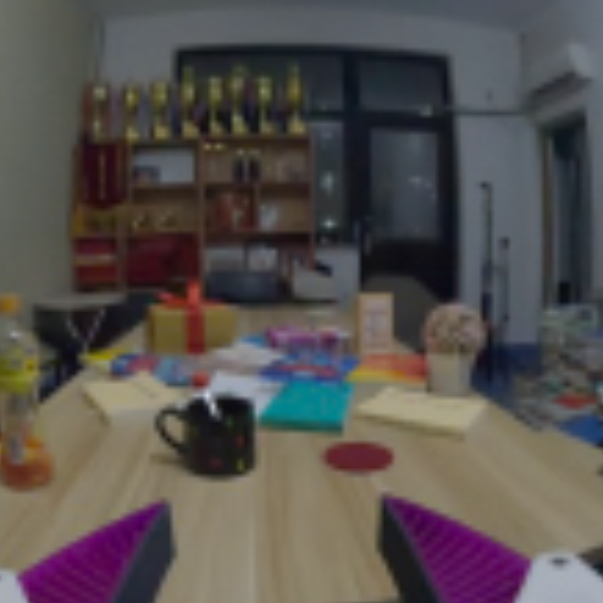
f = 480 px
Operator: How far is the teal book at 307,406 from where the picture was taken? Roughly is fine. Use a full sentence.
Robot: The estimated depth of the teal book at 307,406 from the camera is 76 cm.
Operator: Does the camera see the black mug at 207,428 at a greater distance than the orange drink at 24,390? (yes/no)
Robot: yes
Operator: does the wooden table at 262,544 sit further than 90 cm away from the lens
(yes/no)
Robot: no
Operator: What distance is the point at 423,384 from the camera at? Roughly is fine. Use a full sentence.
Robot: The estimated depth of the point at 423,384 from the camera is 89 cm.
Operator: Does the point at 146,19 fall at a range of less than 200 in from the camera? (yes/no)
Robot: yes
